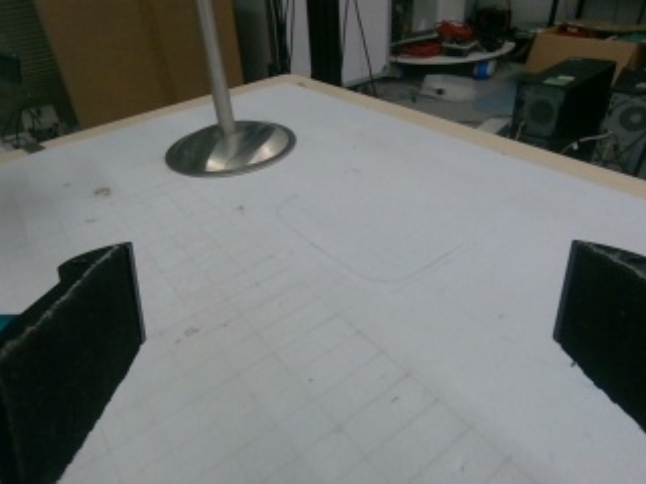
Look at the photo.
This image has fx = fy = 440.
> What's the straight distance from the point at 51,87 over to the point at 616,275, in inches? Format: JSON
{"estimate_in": 105.6}
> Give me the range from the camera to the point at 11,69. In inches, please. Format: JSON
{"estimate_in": 13.8}
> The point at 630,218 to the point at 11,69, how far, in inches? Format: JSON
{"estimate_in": 19.8}
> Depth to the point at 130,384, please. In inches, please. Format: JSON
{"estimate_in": 9.3}
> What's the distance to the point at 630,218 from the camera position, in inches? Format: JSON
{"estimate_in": 13.1}
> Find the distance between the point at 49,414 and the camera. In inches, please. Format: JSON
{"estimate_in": 2.3}
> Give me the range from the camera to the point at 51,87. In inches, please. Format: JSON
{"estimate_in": 86.0}
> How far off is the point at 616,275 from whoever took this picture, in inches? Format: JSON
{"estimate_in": 3.1}
